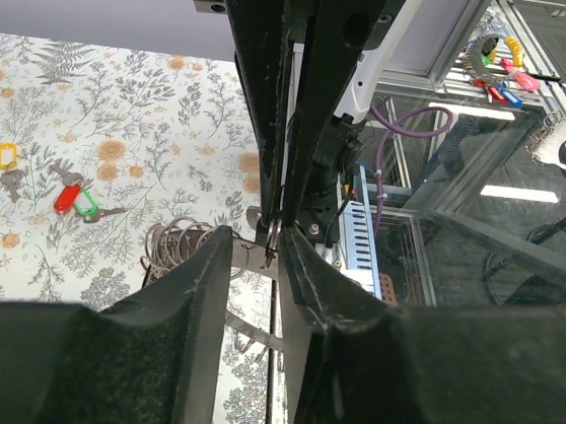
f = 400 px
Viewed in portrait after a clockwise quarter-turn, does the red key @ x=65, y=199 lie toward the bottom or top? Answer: Top
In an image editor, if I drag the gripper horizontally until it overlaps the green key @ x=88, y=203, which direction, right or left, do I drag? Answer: Left
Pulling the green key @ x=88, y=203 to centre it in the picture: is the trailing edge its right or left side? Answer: Left
